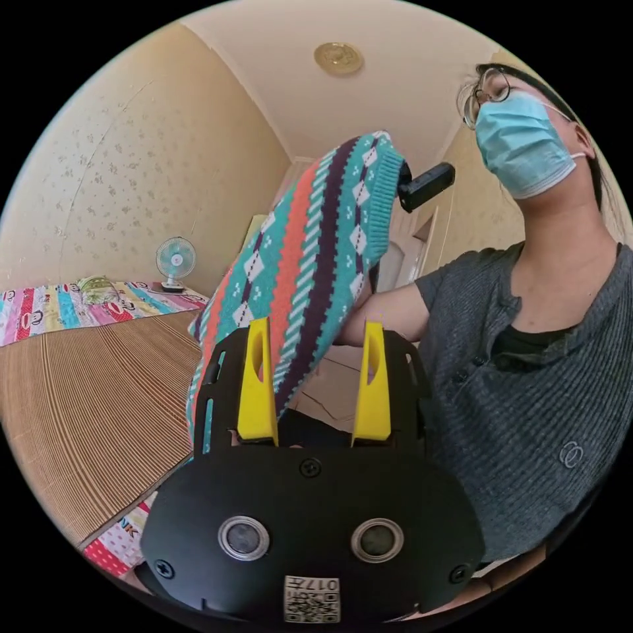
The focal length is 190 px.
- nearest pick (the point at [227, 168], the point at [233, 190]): point at [227, 168]
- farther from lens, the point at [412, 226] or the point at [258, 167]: point at [412, 226]
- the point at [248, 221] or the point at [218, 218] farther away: point at [248, 221]
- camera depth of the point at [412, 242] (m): 2.61
